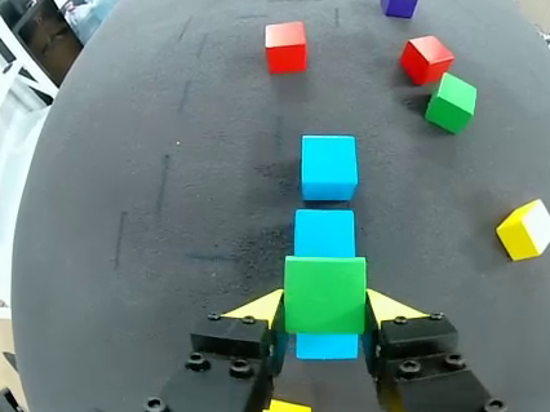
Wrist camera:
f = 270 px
### depth of pixel x=173, y=278
Measure in cm.
~16.6 cm

### depth of pixel x=488, y=256
Measure in cm.
~14.4 cm

### depth of pixel x=510, y=164
Measure in cm.
~15.9 cm

### depth of pixel x=292, y=189
Measure in cm.
~17.4 cm

### depth of pixel x=328, y=75
Measure in cm.
~19.8 cm

### depth of pixel x=257, y=114
Measure in cm.
~19.4 cm

### distance from camera to pixel x=430, y=198, in cm?
~16.1 cm

